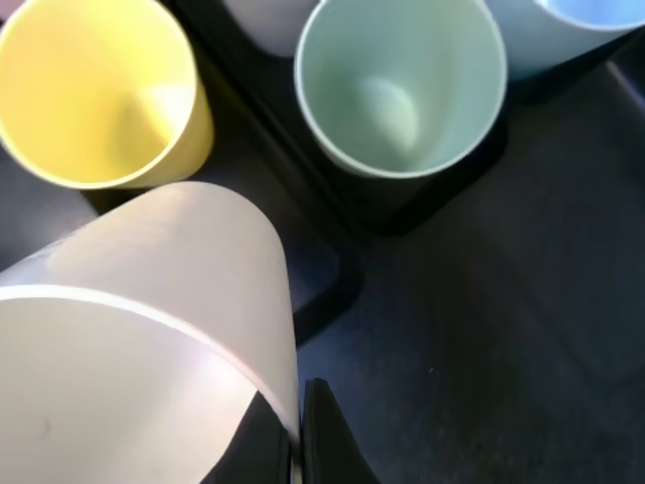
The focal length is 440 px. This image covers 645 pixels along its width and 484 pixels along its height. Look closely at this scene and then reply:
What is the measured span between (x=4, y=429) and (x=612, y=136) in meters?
0.282

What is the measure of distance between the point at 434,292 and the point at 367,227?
0.050 meters

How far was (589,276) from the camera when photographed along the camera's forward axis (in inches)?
9.61

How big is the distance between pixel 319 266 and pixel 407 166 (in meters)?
0.071

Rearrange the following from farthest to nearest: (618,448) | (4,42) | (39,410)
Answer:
(618,448), (4,42), (39,410)

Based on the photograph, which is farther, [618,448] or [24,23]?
[618,448]

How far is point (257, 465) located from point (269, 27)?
0.760 ft

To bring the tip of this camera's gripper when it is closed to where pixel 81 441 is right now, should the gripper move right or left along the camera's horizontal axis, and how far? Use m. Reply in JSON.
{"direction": "left", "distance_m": 0.049}

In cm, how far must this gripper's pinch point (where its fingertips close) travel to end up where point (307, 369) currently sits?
14.6

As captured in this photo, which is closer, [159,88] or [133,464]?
[133,464]

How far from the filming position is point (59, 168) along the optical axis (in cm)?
15.7

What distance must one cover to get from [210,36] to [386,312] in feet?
0.587

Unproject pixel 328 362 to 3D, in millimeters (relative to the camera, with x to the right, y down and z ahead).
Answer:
(3, 66, 241)

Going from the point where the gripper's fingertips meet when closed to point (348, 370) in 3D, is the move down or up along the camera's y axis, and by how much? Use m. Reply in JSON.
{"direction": "down", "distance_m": 0.035}

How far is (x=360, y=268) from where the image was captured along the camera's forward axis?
241mm

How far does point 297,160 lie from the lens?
240 mm

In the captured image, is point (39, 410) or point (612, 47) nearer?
point (39, 410)

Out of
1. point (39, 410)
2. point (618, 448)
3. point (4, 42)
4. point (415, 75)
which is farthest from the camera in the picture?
point (618, 448)

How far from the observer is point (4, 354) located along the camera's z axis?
8.5cm

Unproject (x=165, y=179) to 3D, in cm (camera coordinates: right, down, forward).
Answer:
(-6.7, -2.7, 18.4)

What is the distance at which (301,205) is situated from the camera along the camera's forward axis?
24.0 cm

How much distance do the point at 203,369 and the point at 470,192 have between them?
0.572ft

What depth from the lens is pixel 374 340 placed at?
0.241 m

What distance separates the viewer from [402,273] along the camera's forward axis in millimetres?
241

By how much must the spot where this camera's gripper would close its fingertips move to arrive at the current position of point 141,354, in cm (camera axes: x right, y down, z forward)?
(-4.3, -0.5, 1.8)

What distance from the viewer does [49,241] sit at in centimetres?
23.7

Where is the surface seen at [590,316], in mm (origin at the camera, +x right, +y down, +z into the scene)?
(144, 40, 246)
